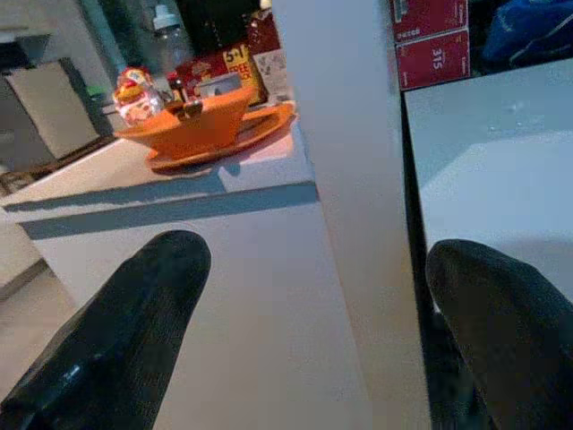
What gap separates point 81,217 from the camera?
0.510 metres

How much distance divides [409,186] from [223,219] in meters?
0.224

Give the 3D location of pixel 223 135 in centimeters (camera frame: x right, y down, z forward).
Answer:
(-7.6, -9.0, 41.1)

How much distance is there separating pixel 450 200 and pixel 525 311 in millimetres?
307

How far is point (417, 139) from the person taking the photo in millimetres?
495

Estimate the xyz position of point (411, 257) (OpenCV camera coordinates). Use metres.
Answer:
(0.123, 0.043, 0.368)

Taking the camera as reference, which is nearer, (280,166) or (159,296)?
(159,296)

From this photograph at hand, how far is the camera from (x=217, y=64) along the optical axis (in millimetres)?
689

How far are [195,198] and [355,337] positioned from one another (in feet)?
0.850

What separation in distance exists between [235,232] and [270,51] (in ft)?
1.127

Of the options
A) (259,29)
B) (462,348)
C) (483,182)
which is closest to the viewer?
(462,348)

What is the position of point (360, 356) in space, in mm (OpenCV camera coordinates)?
(90, 181, 467)

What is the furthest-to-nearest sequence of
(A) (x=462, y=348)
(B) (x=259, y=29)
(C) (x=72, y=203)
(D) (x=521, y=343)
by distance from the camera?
1. (B) (x=259, y=29)
2. (C) (x=72, y=203)
3. (A) (x=462, y=348)
4. (D) (x=521, y=343)

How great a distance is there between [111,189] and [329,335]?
0.338 meters

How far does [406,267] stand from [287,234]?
139mm

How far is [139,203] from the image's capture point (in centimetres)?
46.0

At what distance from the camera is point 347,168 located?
0.343 m

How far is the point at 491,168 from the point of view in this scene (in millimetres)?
380

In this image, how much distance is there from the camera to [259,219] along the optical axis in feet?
1.416

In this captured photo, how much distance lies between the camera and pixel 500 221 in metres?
0.303

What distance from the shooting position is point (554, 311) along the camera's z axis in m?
0.064

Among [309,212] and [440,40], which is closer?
[309,212]
